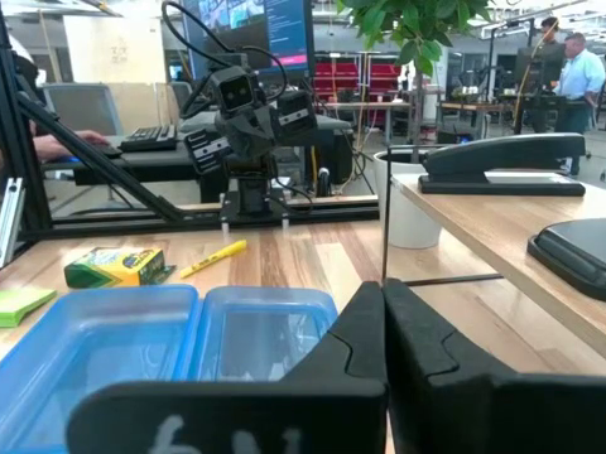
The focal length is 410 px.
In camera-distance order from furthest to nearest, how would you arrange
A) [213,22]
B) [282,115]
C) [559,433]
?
[213,22] → [282,115] → [559,433]

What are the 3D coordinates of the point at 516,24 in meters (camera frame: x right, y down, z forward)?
(2.158, -2.046, 3.961)

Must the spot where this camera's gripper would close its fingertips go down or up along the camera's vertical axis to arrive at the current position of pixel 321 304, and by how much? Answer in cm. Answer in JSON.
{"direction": "down", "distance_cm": 7.1}

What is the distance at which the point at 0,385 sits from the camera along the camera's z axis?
1.124ft

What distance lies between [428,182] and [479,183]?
1.99 inches

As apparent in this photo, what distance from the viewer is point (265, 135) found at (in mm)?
562

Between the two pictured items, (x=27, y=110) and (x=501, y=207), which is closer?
(x=501, y=207)

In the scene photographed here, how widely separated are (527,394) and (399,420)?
0.051 meters

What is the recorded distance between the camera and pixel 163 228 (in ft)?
2.602

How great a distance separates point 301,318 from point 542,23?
15.265 ft

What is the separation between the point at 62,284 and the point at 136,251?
0.387 feet

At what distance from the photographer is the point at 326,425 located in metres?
0.036

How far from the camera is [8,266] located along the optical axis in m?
0.657

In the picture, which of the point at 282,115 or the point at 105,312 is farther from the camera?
the point at 282,115

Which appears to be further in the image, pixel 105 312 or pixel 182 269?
pixel 182 269

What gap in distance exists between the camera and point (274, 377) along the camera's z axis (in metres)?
0.375

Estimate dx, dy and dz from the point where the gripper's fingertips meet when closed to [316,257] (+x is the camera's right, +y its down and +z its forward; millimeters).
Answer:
(3, 30, 547)

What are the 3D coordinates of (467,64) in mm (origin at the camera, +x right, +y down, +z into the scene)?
(1720, -1693, 4148)

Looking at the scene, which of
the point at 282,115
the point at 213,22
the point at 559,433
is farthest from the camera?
the point at 213,22

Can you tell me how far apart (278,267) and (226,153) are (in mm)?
184

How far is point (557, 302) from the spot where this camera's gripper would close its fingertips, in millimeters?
147

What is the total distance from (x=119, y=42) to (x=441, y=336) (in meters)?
4.490

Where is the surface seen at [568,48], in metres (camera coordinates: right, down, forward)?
(2.577, -1.735, 3.766)

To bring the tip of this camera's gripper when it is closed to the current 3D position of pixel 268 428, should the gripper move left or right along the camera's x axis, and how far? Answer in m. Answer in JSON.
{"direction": "left", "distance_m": 0.022}

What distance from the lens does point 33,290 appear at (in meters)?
0.539

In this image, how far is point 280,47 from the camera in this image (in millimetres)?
1083

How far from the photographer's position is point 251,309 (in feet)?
1.582
